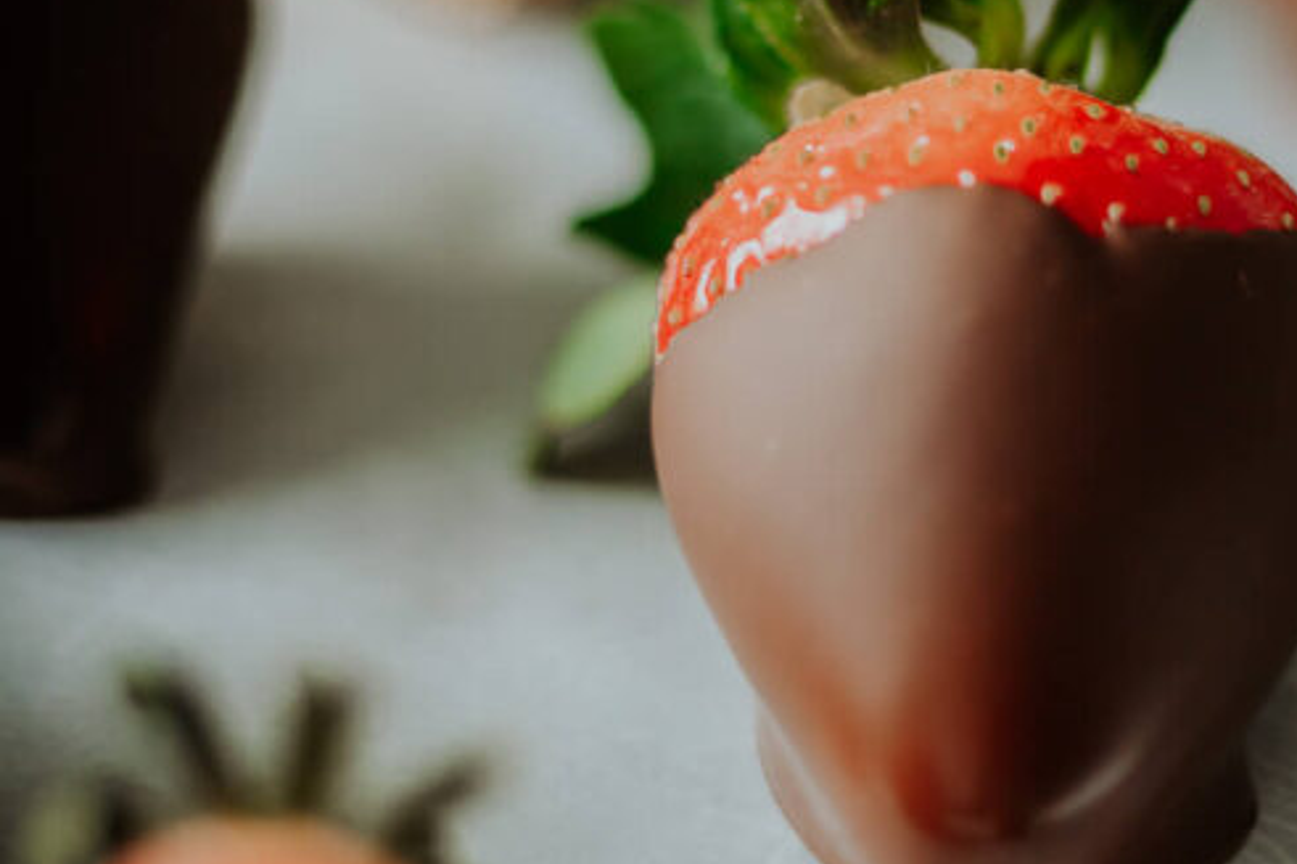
The chocolate covered strawberry seen at <981, 284> is at a depth of 8.7 inches.
